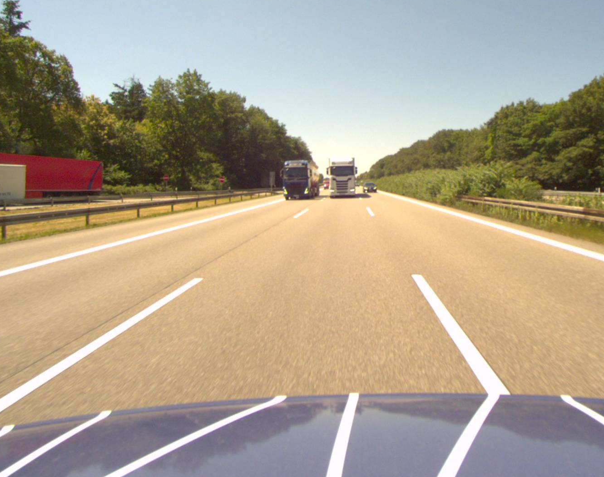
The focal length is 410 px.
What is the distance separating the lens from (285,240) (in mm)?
12134

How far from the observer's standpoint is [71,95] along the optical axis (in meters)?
47.2

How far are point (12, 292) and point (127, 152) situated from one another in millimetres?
73934

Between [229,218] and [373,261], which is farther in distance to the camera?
[229,218]

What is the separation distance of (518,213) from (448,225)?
2856 millimetres

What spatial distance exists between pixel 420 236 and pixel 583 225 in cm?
441

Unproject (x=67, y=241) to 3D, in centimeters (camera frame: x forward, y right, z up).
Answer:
(1397, -706, 0)

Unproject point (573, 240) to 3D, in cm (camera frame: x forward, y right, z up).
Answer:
(953, 678, -6)

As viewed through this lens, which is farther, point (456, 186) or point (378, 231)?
point (456, 186)

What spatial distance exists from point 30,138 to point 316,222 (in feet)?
150

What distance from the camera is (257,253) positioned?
33.4ft

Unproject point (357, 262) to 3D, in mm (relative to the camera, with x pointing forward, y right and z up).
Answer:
(8498, 1203, -459)

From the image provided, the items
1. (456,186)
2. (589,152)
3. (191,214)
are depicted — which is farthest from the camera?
(589,152)

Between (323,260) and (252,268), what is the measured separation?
1548 millimetres

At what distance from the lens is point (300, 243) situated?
11556mm

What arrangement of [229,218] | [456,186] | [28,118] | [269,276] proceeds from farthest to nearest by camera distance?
1. [28,118]
2. [456,186]
3. [229,218]
4. [269,276]

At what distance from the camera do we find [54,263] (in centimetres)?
1017

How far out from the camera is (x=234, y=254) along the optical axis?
10.1m

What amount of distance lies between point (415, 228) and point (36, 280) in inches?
397

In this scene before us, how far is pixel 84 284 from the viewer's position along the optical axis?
307 inches

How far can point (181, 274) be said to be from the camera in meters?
8.25

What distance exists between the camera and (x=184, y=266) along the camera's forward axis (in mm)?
9116

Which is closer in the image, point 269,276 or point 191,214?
point 269,276
